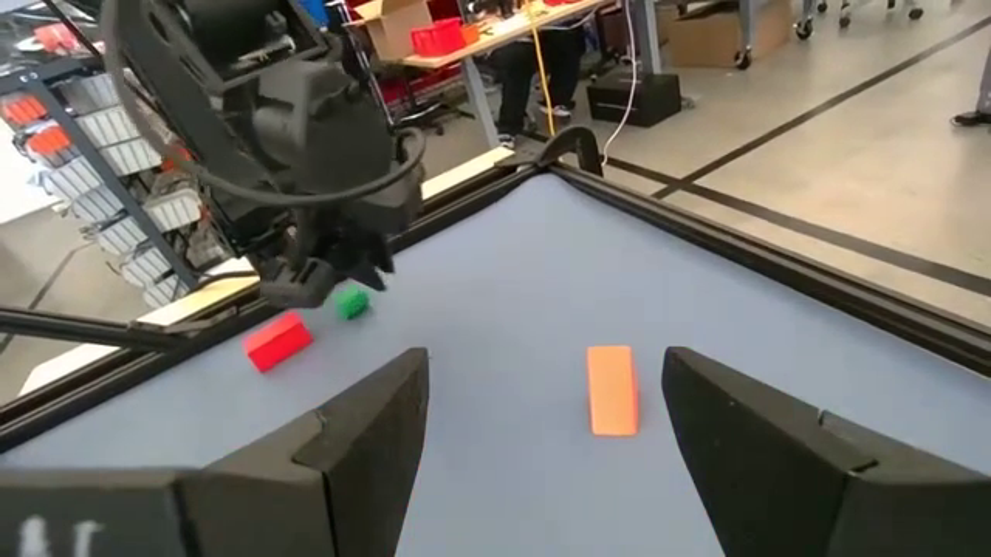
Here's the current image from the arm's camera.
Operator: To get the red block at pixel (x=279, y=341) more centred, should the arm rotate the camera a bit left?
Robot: yes
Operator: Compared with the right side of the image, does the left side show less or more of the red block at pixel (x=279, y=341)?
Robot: more
